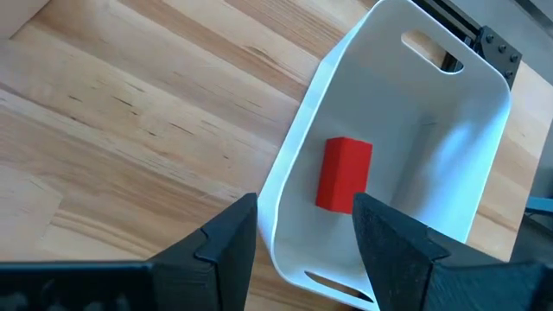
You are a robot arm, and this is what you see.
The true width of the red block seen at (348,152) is 3.9 cm.
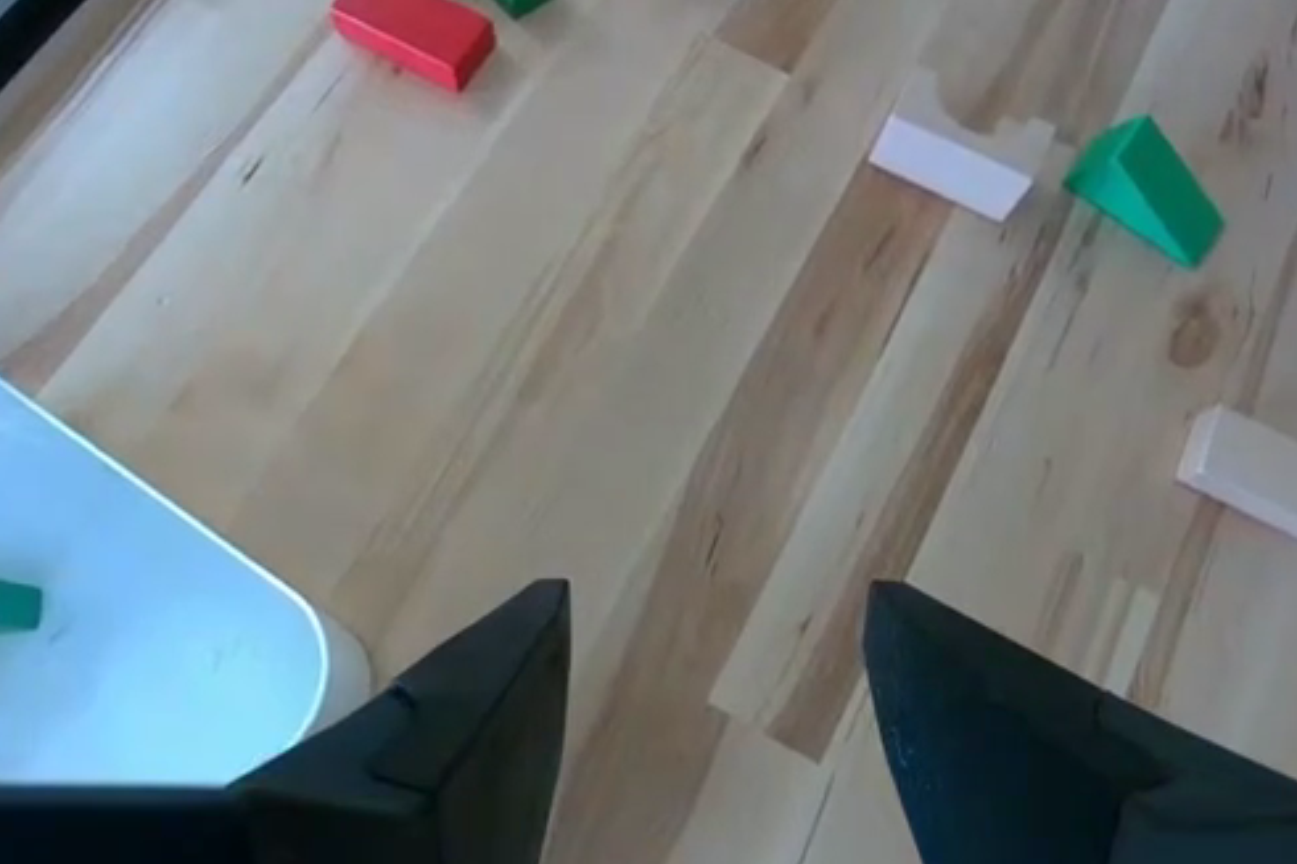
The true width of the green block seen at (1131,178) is 3.3 cm.
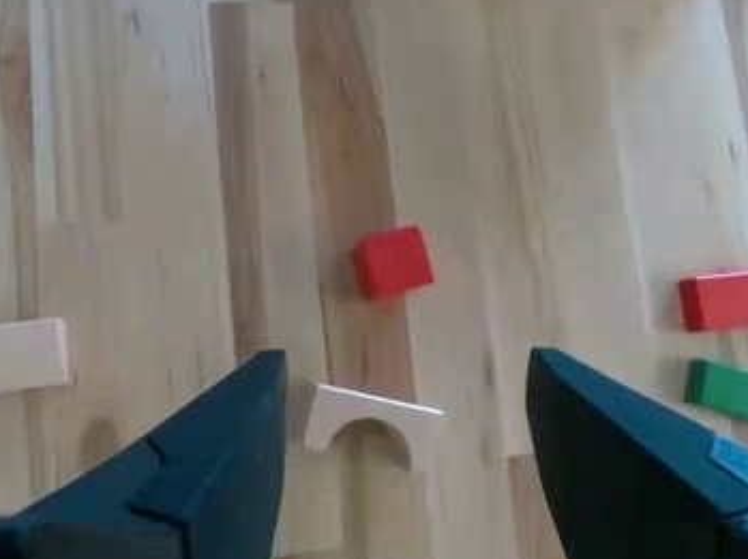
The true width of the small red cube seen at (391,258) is 3.6 cm.
